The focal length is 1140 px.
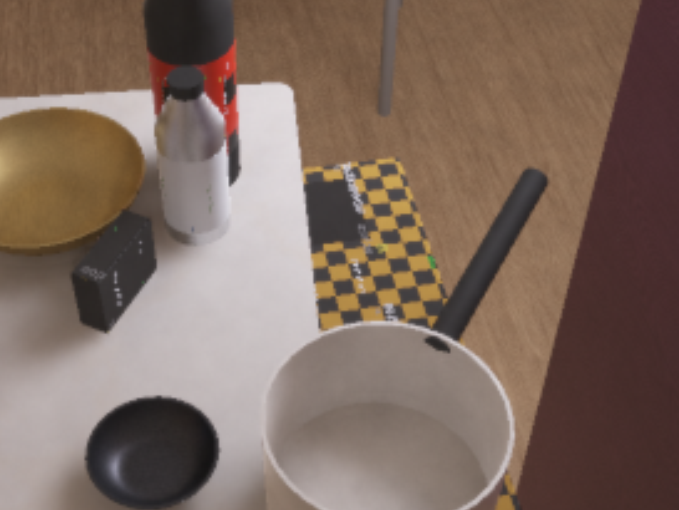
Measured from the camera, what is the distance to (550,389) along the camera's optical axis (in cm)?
142.0

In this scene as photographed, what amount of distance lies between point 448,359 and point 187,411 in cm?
20.0

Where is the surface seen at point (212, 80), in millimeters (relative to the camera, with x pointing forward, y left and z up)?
(971, 108, 149)

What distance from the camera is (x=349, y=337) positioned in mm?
840

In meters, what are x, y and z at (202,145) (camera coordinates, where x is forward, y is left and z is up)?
(0.936, 0.112, 0.090)

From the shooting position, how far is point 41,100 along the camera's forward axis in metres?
1.155

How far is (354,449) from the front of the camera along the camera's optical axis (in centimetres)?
86.8

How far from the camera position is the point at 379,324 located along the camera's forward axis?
2.741ft

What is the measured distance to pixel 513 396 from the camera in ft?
6.071

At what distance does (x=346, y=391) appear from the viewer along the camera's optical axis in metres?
0.884

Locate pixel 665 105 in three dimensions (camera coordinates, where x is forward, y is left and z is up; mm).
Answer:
(1023, -279, 129)

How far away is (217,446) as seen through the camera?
838 millimetres

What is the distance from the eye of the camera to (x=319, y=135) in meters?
2.280
